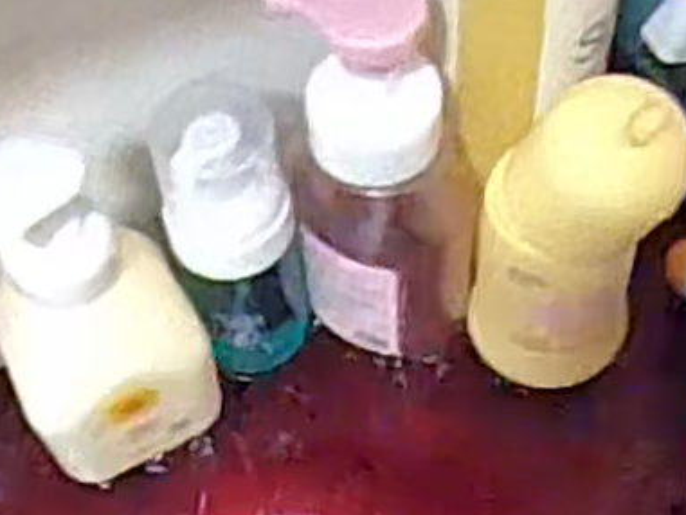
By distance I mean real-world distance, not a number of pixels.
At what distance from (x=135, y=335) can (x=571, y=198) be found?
0.158m

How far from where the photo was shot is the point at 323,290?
541 mm

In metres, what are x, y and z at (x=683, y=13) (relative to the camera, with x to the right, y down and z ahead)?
(0.134, -0.096, 0.529)

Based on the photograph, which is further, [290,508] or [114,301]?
[290,508]

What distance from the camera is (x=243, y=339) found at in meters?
0.531

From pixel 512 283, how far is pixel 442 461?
109mm

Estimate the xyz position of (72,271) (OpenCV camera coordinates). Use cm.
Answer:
(-8.7, 0.4, 43.3)

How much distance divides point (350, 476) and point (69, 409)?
0.449 feet

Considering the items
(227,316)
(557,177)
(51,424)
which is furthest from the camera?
(227,316)

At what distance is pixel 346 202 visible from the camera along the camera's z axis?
1.683 feet

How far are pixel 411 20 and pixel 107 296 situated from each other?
0.137 meters

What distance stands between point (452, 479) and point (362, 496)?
1.50 inches

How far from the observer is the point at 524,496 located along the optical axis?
0.557m

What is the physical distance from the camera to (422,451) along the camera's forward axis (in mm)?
559

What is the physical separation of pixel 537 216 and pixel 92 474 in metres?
0.201

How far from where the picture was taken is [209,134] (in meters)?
0.444

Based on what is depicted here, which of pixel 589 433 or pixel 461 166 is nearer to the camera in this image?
pixel 461 166

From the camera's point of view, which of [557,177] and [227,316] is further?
[227,316]

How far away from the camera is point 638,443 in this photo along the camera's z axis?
551 millimetres

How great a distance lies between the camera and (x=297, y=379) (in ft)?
1.817

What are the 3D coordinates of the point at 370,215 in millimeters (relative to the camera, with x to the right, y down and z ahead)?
(10, -16, 512)

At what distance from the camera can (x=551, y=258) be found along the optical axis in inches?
17.87

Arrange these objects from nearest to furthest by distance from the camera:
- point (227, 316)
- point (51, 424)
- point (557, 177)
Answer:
1. point (557, 177)
2. point (51, 424)
3. point (227, 316)
